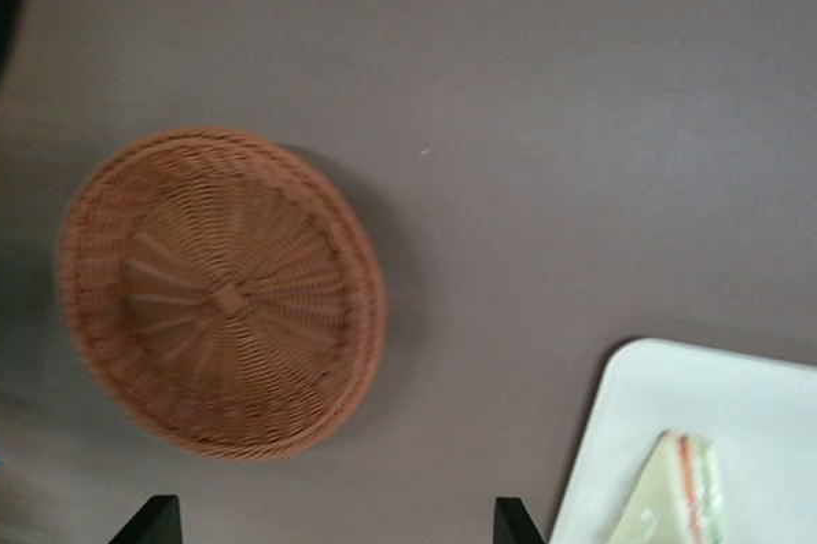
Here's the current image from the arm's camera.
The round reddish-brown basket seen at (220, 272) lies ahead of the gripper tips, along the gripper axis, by 33.4 centimetres.
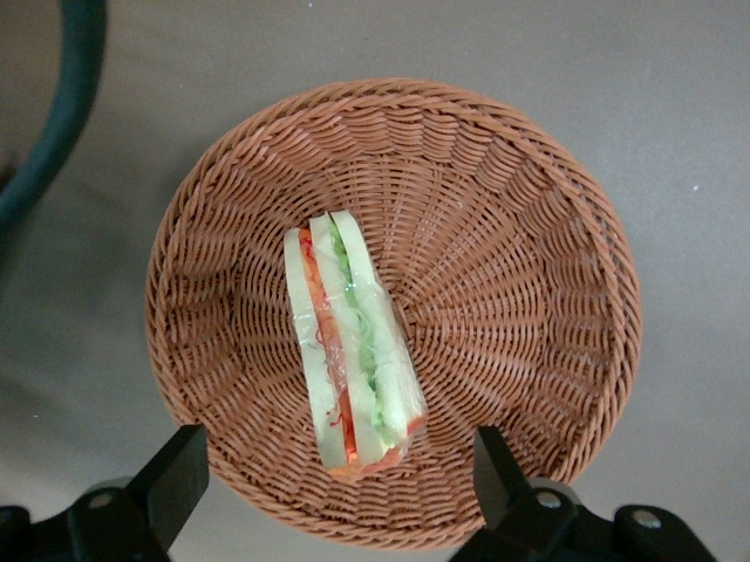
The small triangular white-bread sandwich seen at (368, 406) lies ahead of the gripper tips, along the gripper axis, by 4.5 centimetres.
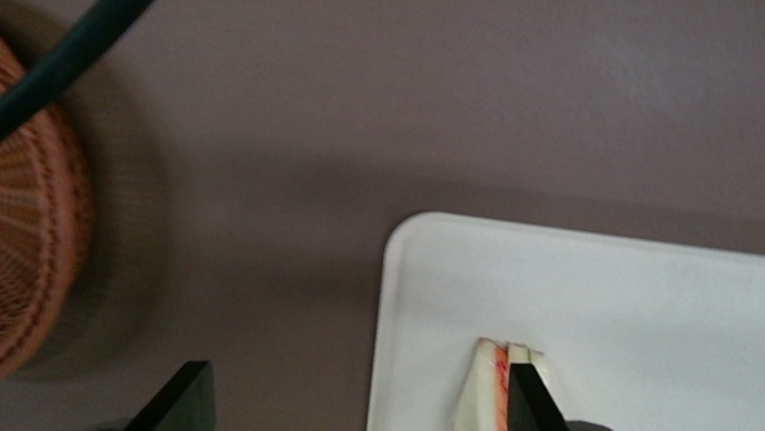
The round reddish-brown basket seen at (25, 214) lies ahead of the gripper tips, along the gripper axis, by 20.4 centimetres.
